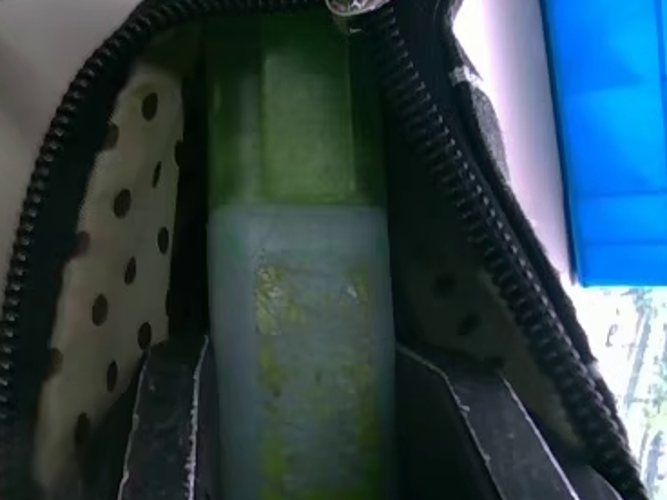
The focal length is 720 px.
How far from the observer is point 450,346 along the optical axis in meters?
0.08

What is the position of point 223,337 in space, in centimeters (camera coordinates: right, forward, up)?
(-1.3, 8.0, -1.0)

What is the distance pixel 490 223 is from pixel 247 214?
2.7 cm

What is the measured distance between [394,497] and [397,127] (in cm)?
4.2

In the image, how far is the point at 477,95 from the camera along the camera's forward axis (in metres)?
0.08

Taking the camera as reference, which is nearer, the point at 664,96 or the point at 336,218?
the point at 336,218

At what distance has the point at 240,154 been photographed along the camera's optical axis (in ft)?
0.28

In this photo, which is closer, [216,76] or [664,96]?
[216,76]

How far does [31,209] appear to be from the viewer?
0.262 feet

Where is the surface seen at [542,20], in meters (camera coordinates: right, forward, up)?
(0.120, 0.434, 0.132)

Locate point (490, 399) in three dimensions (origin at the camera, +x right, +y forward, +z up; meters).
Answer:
(0.015, 0.073, -0.015)

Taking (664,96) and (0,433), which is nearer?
(0,433)

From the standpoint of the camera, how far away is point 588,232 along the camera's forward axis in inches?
18.39

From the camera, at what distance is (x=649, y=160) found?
1.409 feet

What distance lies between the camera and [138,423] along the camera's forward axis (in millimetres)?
66

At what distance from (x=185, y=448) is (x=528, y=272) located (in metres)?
0.04

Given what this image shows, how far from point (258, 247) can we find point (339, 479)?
27mm

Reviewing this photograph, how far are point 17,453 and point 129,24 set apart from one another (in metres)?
0.05

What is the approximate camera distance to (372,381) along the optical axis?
0.08 meters

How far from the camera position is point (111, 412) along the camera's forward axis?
0.223 feet

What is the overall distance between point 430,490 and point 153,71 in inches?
2.30
